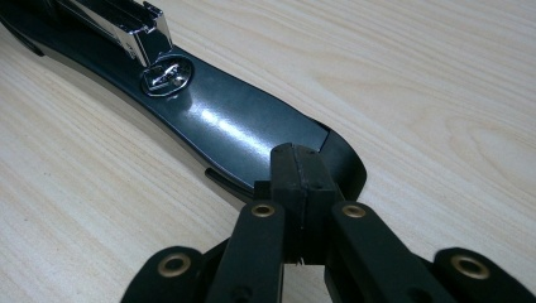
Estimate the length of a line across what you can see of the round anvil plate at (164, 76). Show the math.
Physical size ≈ 2.7 cm
Edges: (141, 87), (192, 68)
Size in the image = √((192 - 141)² + (87 - 68)²) = 54 px
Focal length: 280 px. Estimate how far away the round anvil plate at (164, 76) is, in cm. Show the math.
Depth = focal length × physical size / size in the image = 280 × 2.7 / 54 = 14.0 cm
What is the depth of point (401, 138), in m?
0.14
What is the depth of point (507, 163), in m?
0.14
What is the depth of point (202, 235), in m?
0.12
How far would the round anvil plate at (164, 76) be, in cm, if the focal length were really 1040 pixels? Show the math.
Depth = focal length × physical size / size in the image = 1040 × 2.7 / 54 = 52.0 cm
